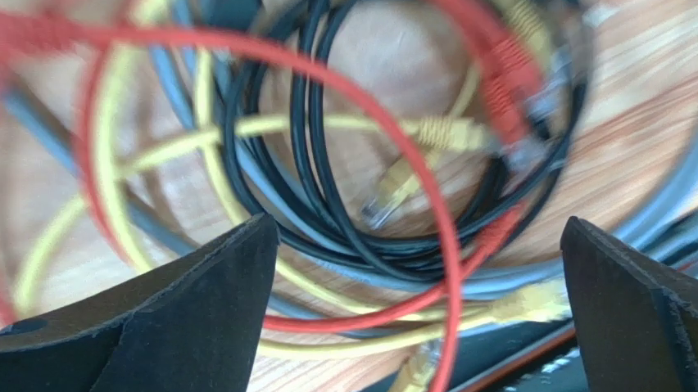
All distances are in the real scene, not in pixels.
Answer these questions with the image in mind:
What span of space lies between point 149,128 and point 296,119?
5.9 cm

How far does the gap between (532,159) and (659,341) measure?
0.151m

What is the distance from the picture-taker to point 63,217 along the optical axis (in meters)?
0.208

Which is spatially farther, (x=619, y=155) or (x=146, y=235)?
(x=619, y=155)

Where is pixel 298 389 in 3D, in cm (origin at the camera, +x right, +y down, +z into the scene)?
(-2.2, 8.7, 25.1)

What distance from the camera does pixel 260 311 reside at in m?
0.140

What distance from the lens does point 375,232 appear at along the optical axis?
23.7 cm

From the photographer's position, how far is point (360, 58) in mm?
220

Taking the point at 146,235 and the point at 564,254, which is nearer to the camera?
the point at 564,254

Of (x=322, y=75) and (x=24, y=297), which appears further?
(x=24, y=297)

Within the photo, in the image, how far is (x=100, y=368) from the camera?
0.244ft

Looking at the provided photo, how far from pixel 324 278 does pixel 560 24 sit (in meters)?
0.155

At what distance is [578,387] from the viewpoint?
10.86 inches

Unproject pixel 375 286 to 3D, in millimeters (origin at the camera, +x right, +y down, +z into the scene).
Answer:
(13, 41, 244)

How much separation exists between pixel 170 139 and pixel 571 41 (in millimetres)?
176

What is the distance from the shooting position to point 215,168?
210mm

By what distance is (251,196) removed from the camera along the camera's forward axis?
213 mm

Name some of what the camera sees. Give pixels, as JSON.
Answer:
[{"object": "cables", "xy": [432, 130]}]
